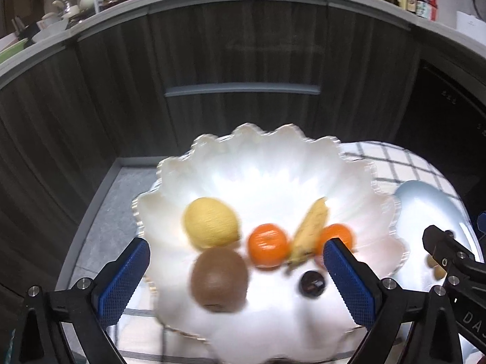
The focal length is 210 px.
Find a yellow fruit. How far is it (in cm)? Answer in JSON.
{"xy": [211, 224], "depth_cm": 20.1}
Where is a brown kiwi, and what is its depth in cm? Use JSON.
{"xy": [218, 282], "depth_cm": 16.1}
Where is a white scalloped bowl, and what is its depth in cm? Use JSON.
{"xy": [270, 176], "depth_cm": 30.3}
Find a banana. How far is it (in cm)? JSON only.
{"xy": [306, 236], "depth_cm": 20.9}
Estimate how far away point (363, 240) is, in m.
0.207
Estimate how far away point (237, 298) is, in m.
0.164
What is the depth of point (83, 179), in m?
0.769
